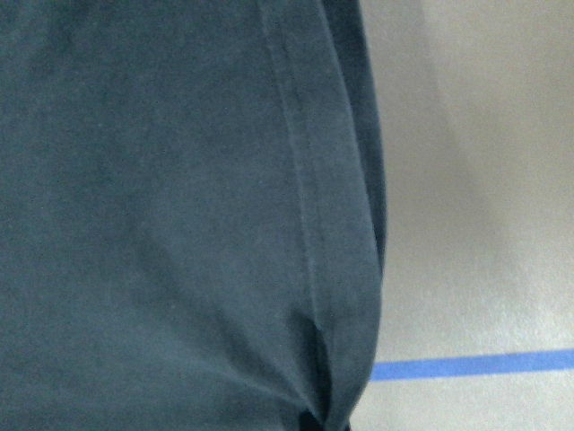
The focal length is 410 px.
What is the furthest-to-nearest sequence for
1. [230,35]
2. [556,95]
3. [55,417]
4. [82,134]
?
[55,417] → [82,134] → [230,35] → [556,95]

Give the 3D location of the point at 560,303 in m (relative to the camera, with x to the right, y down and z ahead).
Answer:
(0.116, 0.038, 0.176)

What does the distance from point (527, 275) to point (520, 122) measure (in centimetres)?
6.4

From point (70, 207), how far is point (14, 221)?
0.032m

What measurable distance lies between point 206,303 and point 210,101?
90mm

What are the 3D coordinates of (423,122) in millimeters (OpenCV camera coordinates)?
(54, -36, 164)

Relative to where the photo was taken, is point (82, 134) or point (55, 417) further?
point (55, 417)

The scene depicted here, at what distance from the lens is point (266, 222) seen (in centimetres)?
18.0

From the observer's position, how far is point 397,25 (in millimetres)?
156

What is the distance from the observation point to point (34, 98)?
197 mm

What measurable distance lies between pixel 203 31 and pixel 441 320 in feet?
0.541

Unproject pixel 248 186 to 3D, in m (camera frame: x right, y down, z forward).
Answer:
(-0.017, -0.012, 0.181)

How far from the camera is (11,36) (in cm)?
19.0

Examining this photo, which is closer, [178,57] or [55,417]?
[178,57]

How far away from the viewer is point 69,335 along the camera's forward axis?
20.5 centimetres

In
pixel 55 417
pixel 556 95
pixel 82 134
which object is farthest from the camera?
pixel 55 417

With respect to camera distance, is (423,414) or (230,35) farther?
(423,414)

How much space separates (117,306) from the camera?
0.198 metres

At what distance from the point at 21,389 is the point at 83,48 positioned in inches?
6.96

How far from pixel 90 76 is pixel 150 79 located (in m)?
0.030

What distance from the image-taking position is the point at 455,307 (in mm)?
185

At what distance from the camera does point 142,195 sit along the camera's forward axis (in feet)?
0.636

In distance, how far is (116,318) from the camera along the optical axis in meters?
0.198
